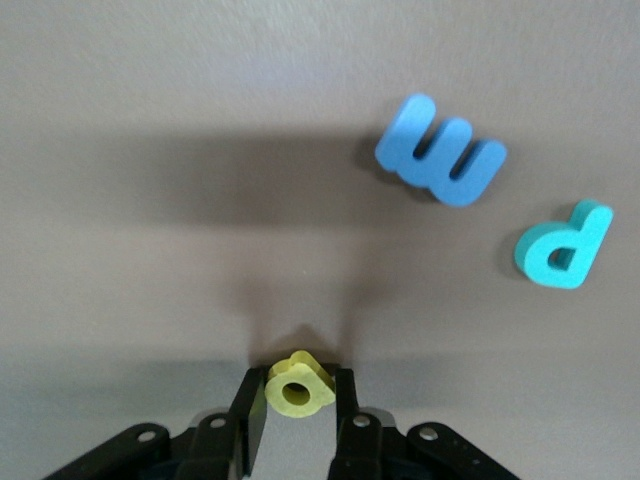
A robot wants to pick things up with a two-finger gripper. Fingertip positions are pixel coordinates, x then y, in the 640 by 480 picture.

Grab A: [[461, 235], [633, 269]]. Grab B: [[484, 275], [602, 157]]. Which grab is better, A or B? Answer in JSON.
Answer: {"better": "A", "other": "slips"}

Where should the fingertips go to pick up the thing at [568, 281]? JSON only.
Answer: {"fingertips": [[506, 298], [613, 169]]}

